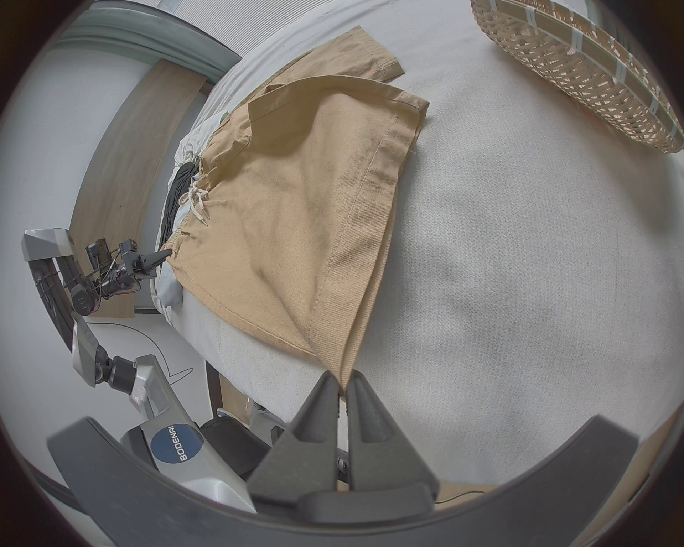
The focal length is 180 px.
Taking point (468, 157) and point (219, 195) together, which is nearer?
point (468, 157)

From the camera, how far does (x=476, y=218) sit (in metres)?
0.100

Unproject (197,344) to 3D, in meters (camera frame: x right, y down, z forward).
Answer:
(-0.312, 0.152, 0.320)

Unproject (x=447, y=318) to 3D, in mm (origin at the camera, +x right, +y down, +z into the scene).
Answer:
(69, 28, 108)

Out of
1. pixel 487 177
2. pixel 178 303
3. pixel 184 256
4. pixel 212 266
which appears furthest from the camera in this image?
pixel 178 303

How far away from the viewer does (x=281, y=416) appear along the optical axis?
18.6cm

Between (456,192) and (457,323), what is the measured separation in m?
0.087

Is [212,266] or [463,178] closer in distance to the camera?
[463,178]

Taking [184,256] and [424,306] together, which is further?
[184,256]

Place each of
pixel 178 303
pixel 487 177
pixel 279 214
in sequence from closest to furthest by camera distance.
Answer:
pixel 487 177
pixel 279 214
pixel 178 303

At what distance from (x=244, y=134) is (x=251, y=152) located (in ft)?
0.127

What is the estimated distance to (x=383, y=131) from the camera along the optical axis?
109 mm

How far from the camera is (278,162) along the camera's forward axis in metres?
0.198

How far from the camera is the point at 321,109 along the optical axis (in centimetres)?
14.4

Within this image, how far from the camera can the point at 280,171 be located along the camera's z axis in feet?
0.636

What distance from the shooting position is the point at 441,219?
113 mm

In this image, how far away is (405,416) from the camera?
0.114 meters

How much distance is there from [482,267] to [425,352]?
0.067 m

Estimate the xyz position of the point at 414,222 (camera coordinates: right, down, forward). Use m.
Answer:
(0.051, -0.037, 0.122)

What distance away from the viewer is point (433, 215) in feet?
0.380

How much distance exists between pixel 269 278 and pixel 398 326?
0.407 ft

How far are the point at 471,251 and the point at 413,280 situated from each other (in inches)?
1.70

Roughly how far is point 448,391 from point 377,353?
0.191ft
